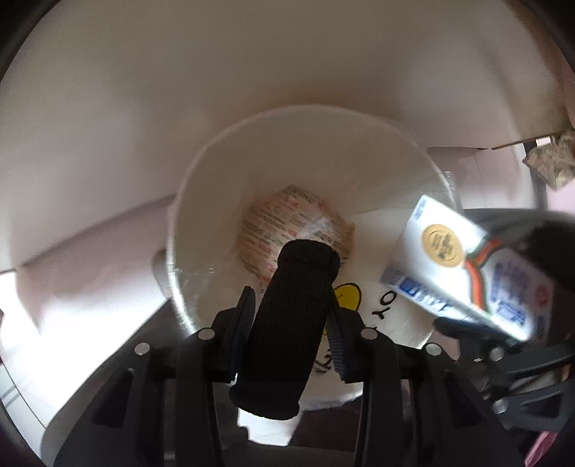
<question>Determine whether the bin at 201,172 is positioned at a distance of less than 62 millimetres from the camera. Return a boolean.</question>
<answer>false</answer>
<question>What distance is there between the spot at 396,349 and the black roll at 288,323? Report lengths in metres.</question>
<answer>0.044 metres</answer>
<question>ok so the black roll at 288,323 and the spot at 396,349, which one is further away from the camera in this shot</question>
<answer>the black roll at 288,323</answer>
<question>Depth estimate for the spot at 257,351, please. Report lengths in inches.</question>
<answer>3.1 inches</answer>
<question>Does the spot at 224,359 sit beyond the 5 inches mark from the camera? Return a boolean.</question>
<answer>false</answer>
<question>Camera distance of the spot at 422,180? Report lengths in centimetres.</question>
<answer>17.3 centimetres</answer>
